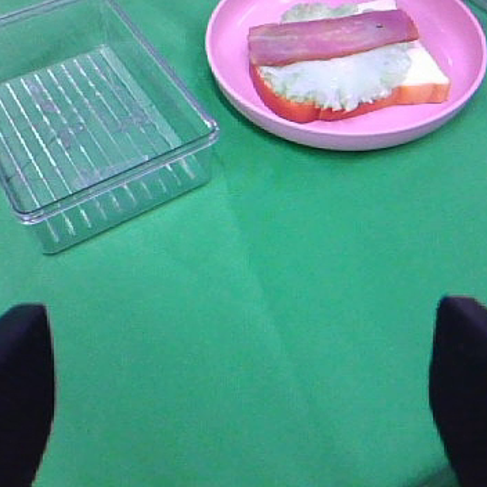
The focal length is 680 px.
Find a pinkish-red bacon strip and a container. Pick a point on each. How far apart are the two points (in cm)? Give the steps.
Pinkish-red bacon strip: at (339, 36), depth: about 51.8 cm
Container: at (93, 133), depth: about 49.8 cm
Difference across the image: about 19.7 cm
Depth difference = 51.8 - 49.8 = 2.0 cm
Straight-line distance = sqrt(difference across the image^2 + depth difference^2) = sqrt(19.7^2 + 2.0^2) = 19.8 cm
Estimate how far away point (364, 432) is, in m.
0.355
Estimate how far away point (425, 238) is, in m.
0.433
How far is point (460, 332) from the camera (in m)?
0.107
